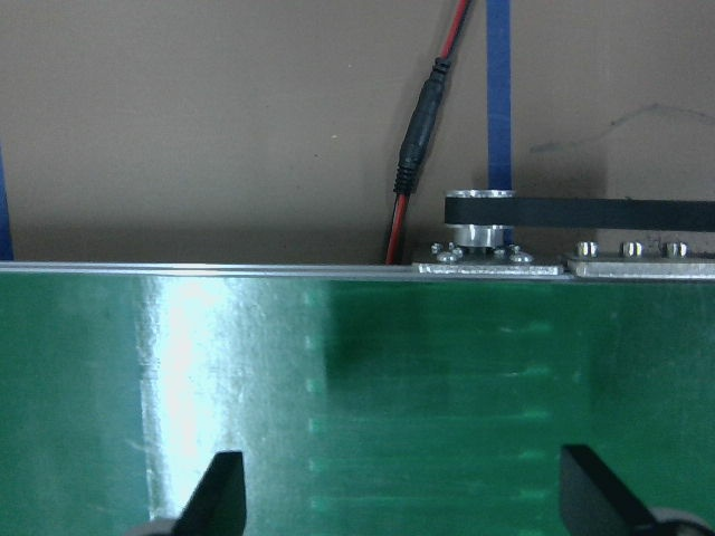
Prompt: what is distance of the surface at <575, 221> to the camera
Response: 17.7 cm

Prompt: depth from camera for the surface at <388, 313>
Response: 17.7 cm

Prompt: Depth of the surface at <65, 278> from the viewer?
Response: 18.7 cm

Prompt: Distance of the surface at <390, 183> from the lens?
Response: 23.5 cm

